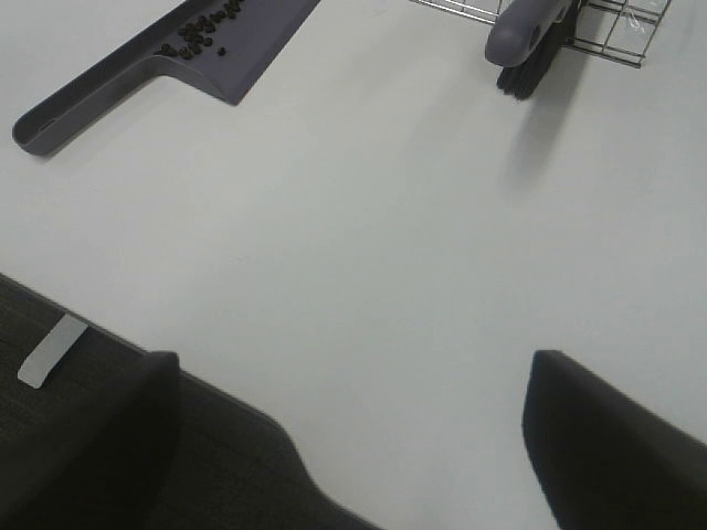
Prompt: Pick the farther one: the brush at (527, 38) or point (167, 225).
Response: Point (167, 225).

Prompt: How far away from the viewer does point (51, 256) sit in mm? A rough figure will do.
Response: About 398 millimetres.

Prompt: What's the camera depth reading for point (315, 105) in mm? A rough figure will do.
Response: About 494 millimetres.

Prompt: Depth estimate for point (525, 117), please. (Unit: mm) A rough figure will do.
Response: About 495 millimetres.

Prompt: Point (287, 226) — depth in mm? A rough figure will do.
Response: About 419 millimetres.

Prompt: what is distance of point (109, 318) to the camera
(Unit: mm) A rough figure will do.
Response: About 373 millimetres.

Prompt: How far away does point (193, 220) sit from the point where this was shot in mm? A rough figure will do.
Response: About 419 millimetres.

